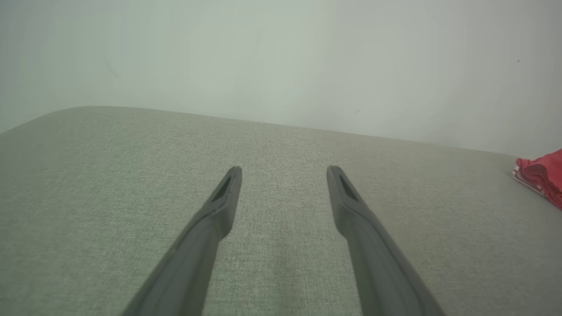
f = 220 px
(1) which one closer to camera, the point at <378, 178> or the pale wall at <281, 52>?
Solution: the point at <378, 178>
